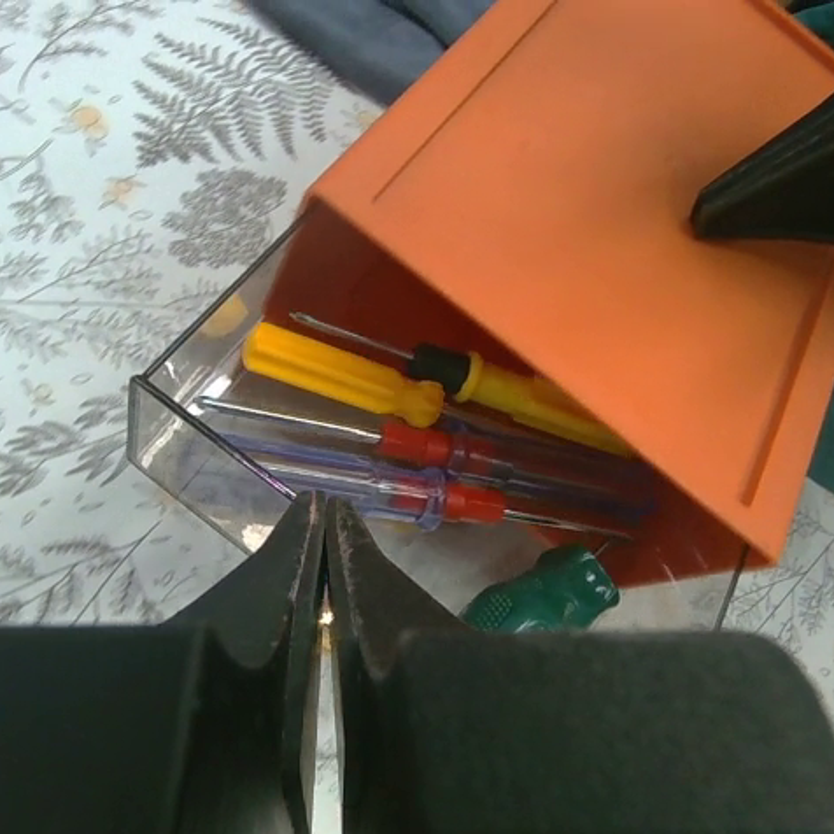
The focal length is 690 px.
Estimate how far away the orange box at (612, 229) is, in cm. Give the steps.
Real span ≈ 15.9 cm
Endpoints: (417, 84), (830, 392)
Span in pixels = √((830 − 417)² + (392 − 84)²) = 515 px
Distance = focal length × real span ÷ span in pixels = 690 × 15.9 ÷ 515 = 21.3 cm
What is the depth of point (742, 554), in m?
0.191
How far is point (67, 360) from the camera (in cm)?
29.5
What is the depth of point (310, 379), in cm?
21.9
